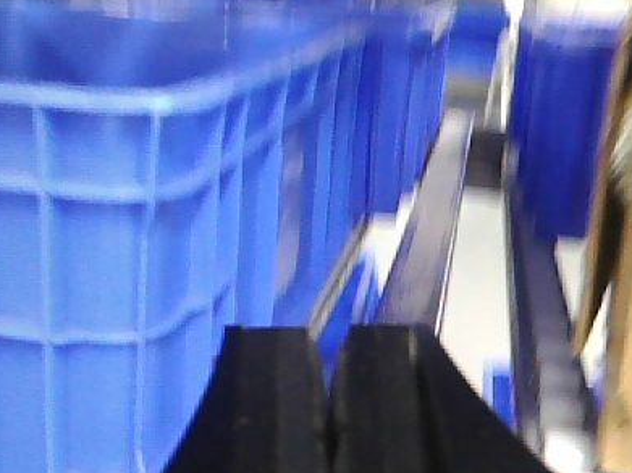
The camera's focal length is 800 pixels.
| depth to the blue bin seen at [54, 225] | 23 centimetres. |
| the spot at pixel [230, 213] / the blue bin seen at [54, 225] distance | 8 centimetres. |
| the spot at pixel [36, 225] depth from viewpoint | 23 centimetres. |
